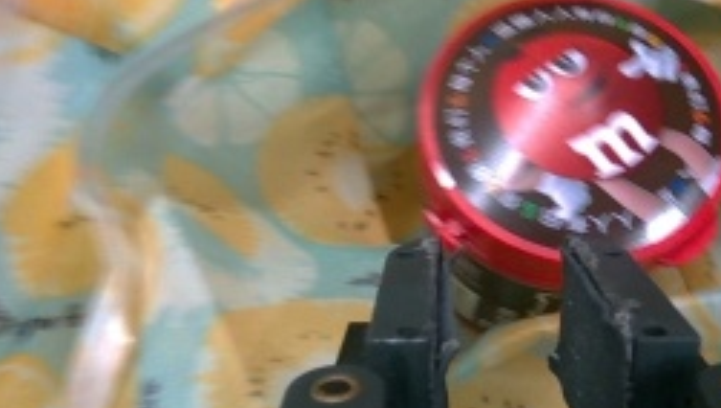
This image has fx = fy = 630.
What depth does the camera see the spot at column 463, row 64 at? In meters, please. 0.132 meters
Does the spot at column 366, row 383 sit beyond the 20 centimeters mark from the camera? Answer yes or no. no
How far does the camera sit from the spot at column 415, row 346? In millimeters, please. 69 millimeters
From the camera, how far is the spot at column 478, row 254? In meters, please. 0.113 meters
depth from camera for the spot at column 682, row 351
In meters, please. 0.063 meters
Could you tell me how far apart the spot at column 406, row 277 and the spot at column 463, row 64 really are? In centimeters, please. 6.3 centimeters
